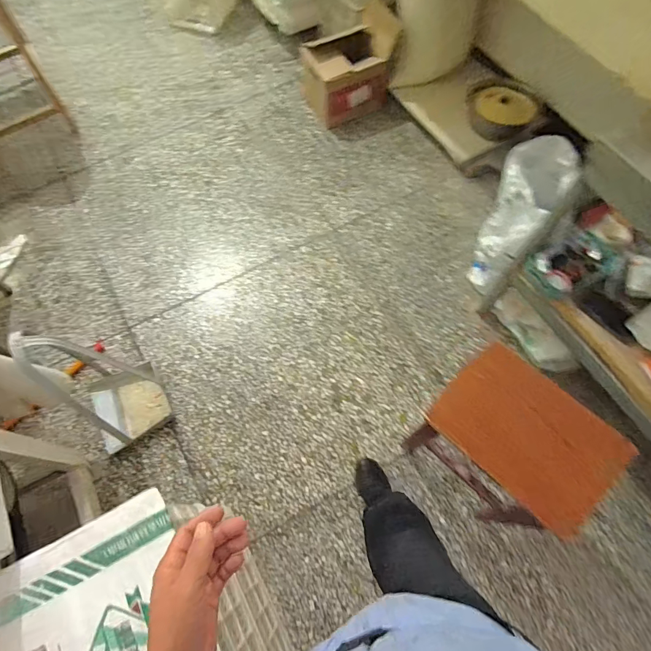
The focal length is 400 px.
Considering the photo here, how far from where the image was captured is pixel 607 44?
92.0 cm

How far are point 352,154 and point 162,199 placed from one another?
91.3 centimetres

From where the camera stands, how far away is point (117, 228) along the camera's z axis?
5.689ft

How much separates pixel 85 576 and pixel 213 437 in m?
0.68

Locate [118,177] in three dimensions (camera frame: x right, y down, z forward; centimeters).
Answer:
(-95.0, -66.7, 183.9)

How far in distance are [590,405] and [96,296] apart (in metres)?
1.84

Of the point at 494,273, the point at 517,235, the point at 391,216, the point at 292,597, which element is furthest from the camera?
the point at 391,216

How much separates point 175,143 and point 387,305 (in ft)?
4.20

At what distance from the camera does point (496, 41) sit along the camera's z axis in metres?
1.85

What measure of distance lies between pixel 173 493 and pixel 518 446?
1.02 meters

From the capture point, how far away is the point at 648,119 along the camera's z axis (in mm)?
913

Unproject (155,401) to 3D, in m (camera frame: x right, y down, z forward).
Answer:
(-0.592, 0.267, 1.353)

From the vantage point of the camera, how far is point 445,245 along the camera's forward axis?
166.5 cm

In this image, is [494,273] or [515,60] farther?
[515,60]

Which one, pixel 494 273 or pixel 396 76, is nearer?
pixel 494 273

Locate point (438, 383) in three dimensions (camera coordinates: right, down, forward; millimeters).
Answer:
(390, 209, 1418)

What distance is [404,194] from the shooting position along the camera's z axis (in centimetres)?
180.3

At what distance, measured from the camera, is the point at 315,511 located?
1.24 metres

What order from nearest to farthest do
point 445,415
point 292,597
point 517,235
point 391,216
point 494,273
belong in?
point 445,415
point 292,597
point 517,235
point 494,273
point 391,216

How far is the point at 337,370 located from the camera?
4.733ft

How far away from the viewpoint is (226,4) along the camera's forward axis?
2.26m

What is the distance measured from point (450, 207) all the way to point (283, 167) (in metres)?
0.76
